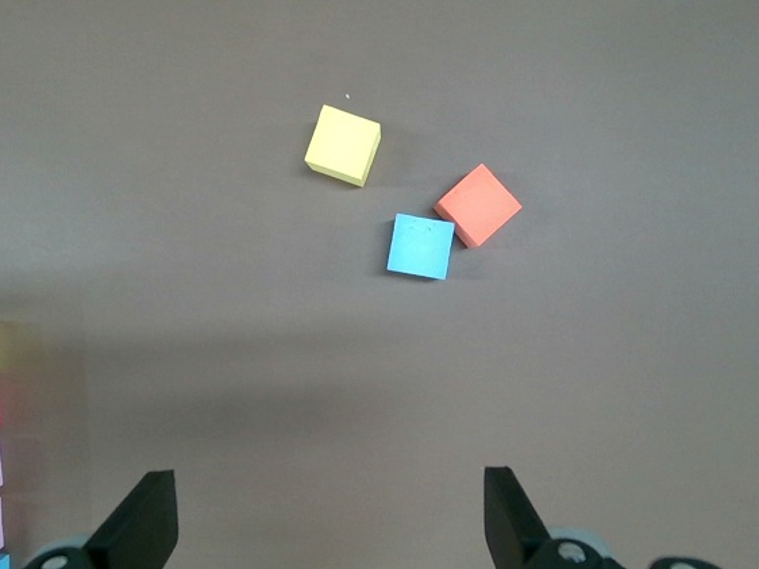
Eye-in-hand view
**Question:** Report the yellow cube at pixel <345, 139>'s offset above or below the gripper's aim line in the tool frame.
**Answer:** up by 166 mm

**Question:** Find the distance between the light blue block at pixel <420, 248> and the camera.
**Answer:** 537 mm

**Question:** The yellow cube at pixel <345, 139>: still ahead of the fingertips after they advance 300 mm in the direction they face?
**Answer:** yes

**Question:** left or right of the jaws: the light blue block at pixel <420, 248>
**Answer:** right

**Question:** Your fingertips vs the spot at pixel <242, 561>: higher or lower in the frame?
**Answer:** higher

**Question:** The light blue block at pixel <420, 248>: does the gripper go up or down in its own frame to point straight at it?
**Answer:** up

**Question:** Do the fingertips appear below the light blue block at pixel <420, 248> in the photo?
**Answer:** yes

